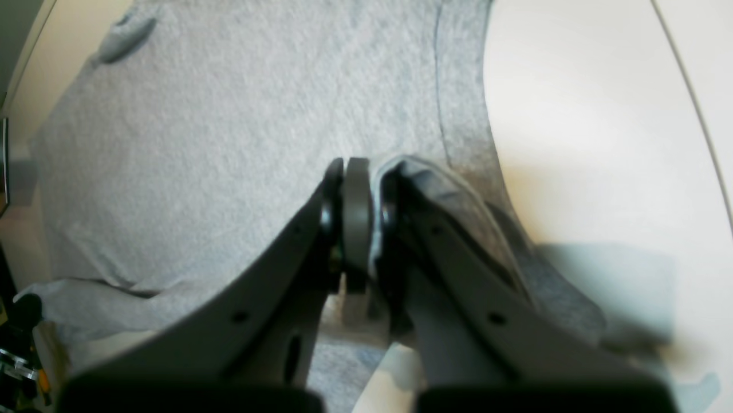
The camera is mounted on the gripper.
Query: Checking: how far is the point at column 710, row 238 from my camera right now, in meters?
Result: 0.11m
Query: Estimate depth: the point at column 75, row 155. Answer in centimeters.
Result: 42cm
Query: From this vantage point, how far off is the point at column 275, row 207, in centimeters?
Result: 23cm
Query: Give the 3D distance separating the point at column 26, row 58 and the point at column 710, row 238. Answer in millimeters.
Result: 917mm
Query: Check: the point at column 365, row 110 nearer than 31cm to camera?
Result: yes
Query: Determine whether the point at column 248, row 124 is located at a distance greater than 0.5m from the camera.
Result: no
